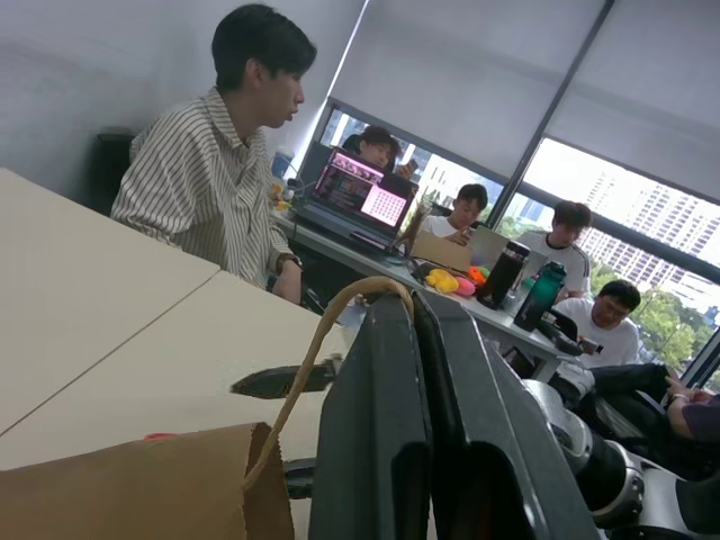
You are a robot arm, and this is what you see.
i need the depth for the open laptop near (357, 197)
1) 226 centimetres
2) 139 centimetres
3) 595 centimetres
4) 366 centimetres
2
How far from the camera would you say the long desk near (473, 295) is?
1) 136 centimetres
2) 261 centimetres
1
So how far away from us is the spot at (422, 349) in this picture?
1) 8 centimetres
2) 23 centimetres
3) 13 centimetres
1
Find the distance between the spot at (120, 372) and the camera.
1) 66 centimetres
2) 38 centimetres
2
